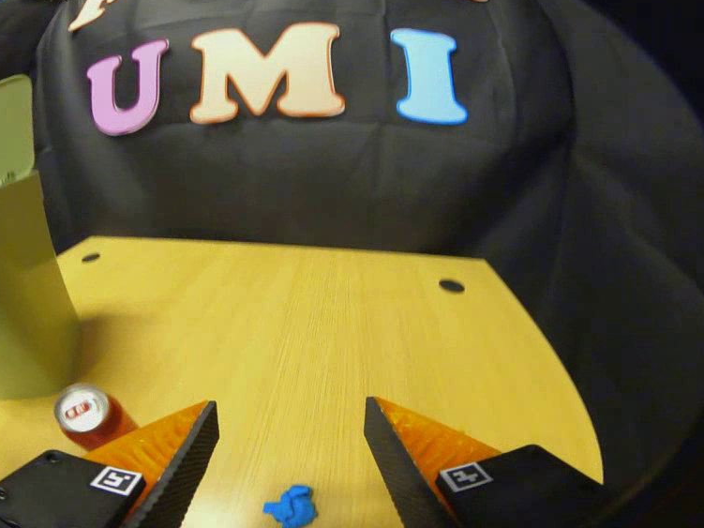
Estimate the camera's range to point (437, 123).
634 mm
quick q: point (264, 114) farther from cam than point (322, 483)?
Yes
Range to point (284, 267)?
645 mm
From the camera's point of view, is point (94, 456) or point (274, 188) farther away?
Point (274, 188)
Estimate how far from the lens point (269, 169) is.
664 mm
